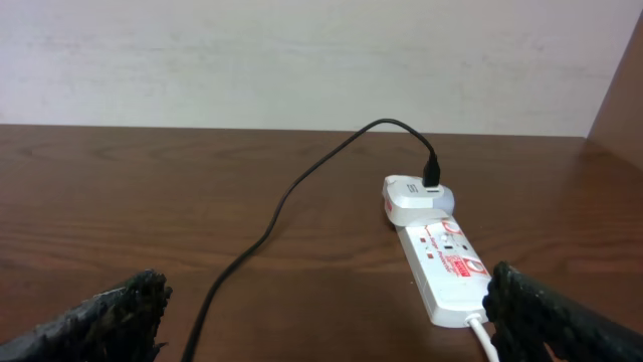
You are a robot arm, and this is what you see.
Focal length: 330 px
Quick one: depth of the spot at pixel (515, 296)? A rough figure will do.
0.08 m.
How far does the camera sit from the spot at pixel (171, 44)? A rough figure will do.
0.54 m.
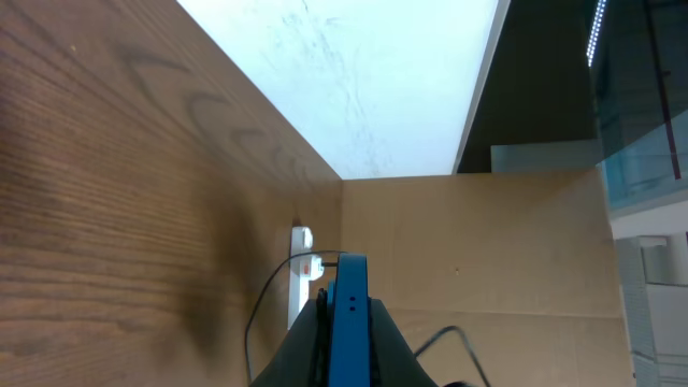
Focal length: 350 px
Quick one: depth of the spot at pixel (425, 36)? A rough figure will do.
0.45 m.
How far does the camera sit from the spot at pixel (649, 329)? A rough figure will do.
2.63 m.
